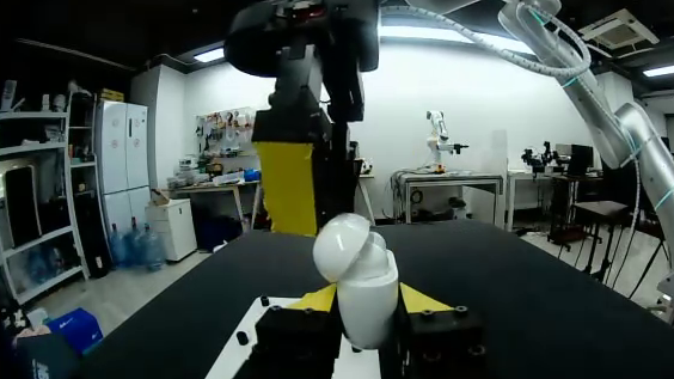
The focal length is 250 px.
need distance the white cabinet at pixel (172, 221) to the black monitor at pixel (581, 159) 4264 mm.
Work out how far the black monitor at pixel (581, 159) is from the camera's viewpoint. 1964 mm.
